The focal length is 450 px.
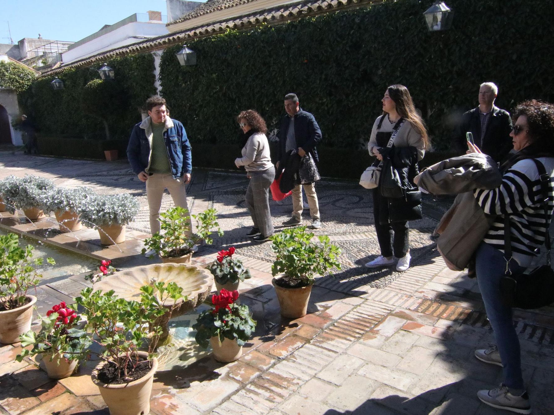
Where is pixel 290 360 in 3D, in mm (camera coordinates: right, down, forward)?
(87, 972, 2877)

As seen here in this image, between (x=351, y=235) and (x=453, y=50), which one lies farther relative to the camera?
(x=453, y=50)

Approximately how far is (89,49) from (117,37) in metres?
2.96

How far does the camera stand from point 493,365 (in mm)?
2697

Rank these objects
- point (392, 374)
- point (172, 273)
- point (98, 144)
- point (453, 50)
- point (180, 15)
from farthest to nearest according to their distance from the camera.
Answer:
point (180, 15) > point (98, 144) > point (453, 50) > point (172, 273) > point (392, 374)

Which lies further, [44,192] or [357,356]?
[44,192]

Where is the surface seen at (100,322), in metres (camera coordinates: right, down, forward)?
(-0.91, 0.59, 2.32)

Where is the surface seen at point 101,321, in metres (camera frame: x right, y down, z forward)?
(-0.90, 0.59, 2.33)

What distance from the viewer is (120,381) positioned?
7.58 ft

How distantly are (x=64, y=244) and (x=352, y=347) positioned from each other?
13.6ft

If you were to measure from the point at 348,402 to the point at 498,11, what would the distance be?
278 inches

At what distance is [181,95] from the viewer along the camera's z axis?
13310 millimetres

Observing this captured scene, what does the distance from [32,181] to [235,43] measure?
6.37 meters

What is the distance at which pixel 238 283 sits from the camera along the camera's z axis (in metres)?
3.76

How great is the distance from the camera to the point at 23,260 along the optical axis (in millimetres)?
3254

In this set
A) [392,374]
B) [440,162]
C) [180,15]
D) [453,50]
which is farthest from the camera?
[180,15]

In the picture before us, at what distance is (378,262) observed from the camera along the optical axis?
4.39 metres

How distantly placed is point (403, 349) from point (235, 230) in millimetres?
3466

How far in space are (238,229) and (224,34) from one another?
23.9 ft

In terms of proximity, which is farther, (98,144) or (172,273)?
(98,144)

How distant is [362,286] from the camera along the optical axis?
3989 millimetres

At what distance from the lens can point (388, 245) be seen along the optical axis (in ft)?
14.2

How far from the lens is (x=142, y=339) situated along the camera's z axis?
3229mm
